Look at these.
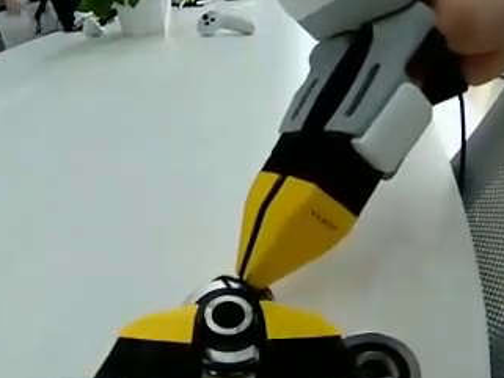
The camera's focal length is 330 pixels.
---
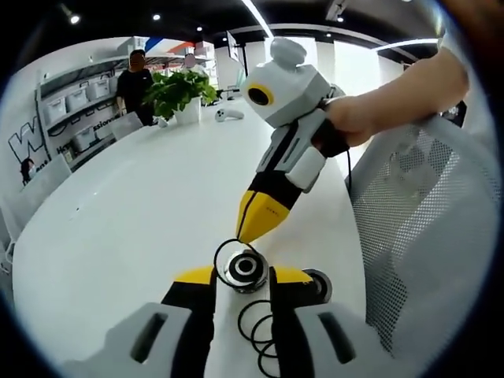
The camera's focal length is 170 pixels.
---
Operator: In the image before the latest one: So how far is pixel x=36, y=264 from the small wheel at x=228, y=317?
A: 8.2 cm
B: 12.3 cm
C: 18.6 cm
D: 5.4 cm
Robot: B
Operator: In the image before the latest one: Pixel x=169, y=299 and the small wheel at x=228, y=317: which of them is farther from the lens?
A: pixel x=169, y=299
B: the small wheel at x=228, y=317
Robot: A
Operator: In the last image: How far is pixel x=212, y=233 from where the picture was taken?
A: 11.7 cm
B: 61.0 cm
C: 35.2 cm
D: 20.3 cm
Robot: D
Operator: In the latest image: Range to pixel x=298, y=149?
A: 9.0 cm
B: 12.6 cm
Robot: B
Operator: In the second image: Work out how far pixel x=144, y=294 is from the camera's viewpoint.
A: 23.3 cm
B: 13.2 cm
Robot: B
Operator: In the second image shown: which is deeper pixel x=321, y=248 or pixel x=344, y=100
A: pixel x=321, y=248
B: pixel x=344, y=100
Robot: A
